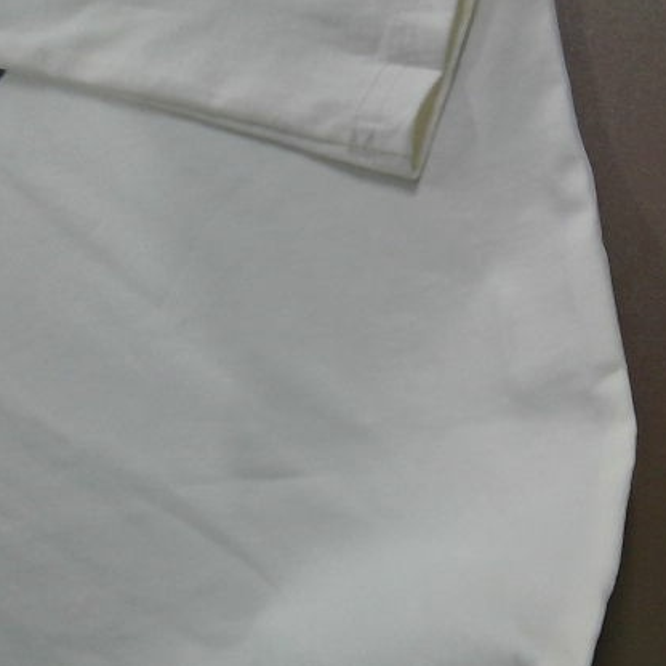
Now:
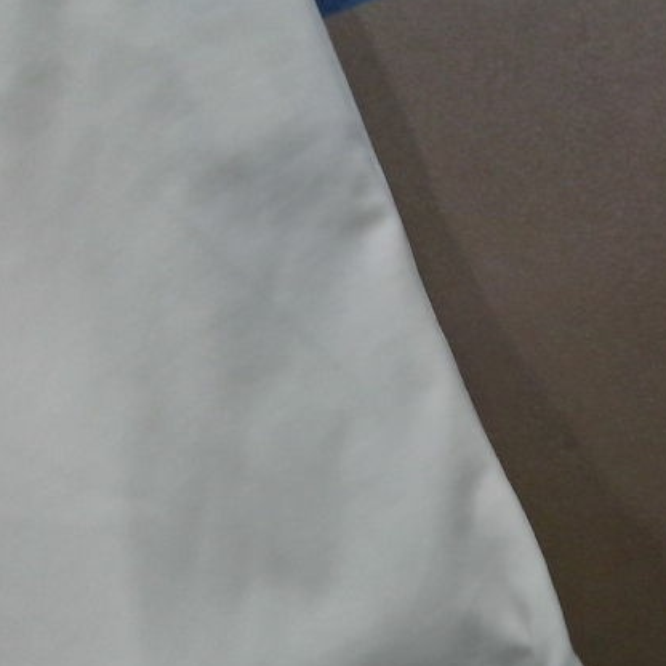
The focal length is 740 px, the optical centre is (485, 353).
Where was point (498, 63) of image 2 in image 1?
out of view
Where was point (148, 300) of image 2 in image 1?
out of view
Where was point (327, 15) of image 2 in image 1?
out of view
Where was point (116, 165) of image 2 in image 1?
out of view
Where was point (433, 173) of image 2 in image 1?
out of view
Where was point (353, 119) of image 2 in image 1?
out of view
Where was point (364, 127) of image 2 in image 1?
out of view
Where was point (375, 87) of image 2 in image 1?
out of view
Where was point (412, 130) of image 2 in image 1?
out of view
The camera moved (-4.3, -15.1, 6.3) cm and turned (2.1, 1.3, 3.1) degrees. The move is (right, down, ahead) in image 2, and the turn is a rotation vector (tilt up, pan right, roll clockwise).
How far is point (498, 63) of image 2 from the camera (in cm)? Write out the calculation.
In image 1: out of view, so can't triangulate
Depth by eye ≈ 15.9 cm
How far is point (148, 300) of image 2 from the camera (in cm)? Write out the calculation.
In image 1: out of view, so can't triangulate
Depth by eye ≈ 16.8 cm
